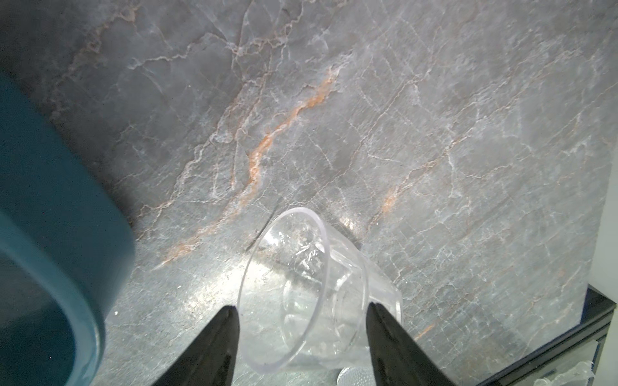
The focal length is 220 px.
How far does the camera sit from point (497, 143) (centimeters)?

Roughly 18.8 cm

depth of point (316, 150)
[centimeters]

Roughly 15.4 cm

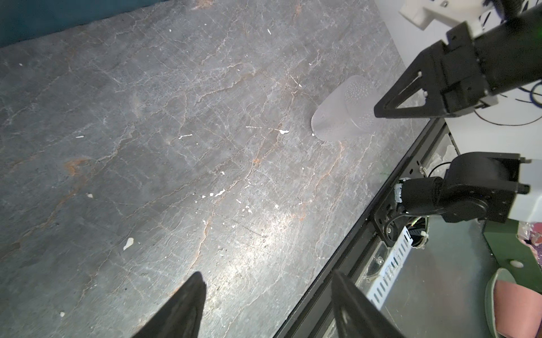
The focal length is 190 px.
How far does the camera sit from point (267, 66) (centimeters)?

Roughly 28.4 cm

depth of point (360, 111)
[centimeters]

Roughly 24.1 cm

